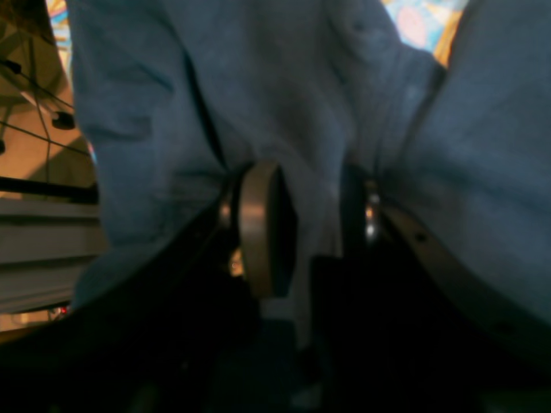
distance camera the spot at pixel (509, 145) 9.9 centimeters
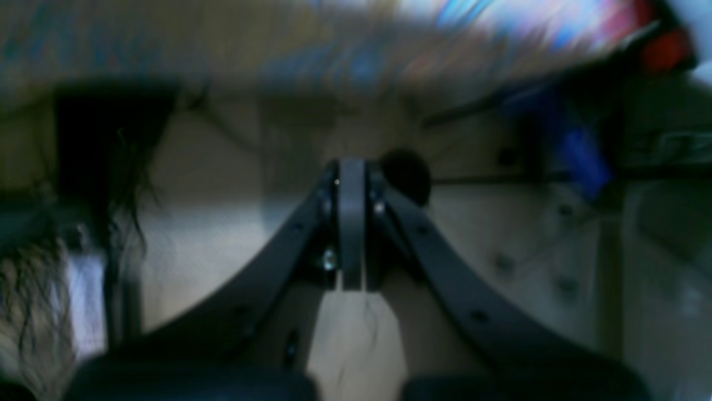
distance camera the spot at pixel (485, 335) 5.3 centimeters
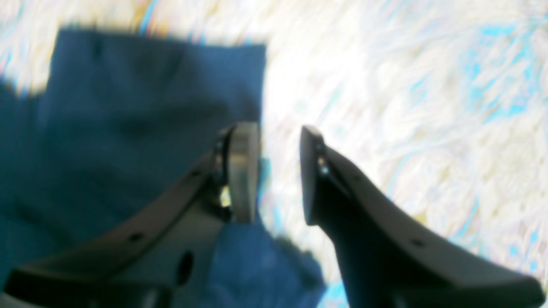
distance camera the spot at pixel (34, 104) 17.2 centimeters
